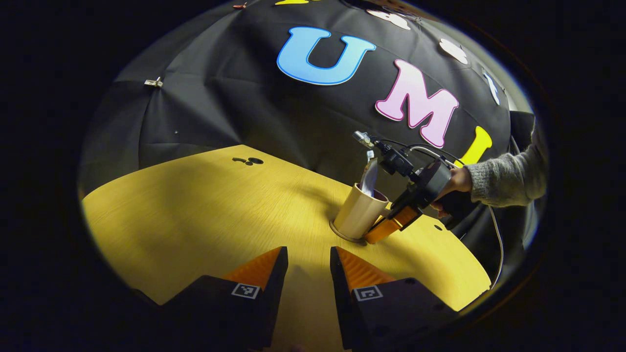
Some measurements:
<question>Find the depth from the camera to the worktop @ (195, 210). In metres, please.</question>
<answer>about 0.197 metres</answer>
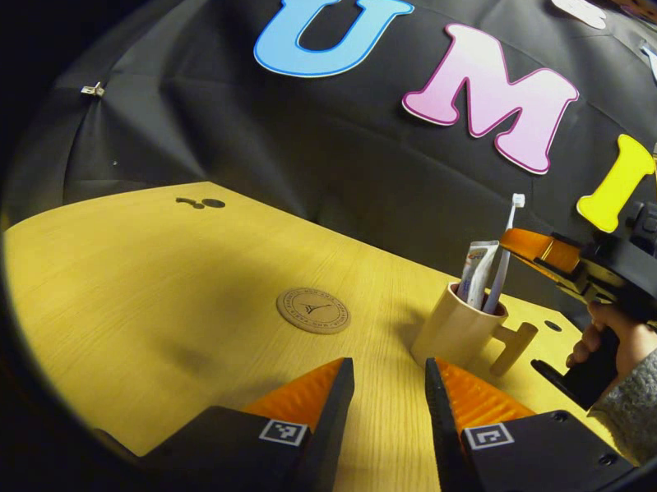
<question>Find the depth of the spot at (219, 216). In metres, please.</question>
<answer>about 0.504 metres</answer>
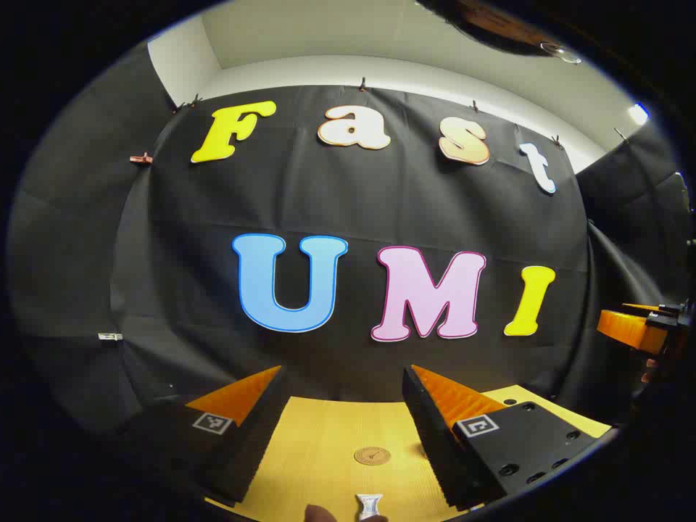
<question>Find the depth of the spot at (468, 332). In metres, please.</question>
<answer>about 0.644 metres</answer>
